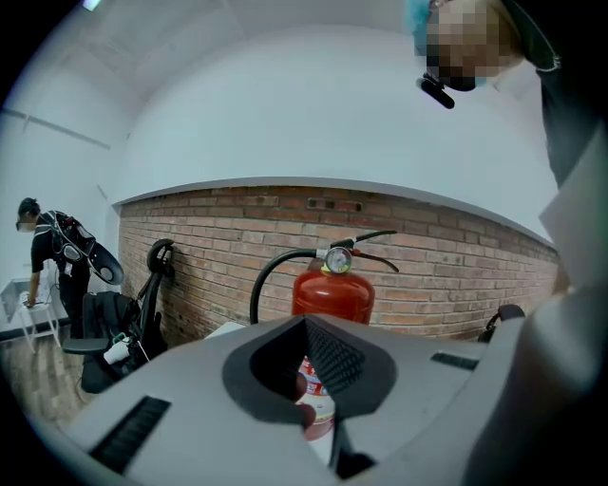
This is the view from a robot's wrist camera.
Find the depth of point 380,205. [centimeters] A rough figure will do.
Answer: ~56 centimeters
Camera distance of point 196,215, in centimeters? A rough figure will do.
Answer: ~72 centimeters
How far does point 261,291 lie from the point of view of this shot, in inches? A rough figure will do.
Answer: ~25 inches
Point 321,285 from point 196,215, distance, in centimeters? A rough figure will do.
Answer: ~87 centimeters
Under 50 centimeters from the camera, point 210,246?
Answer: no
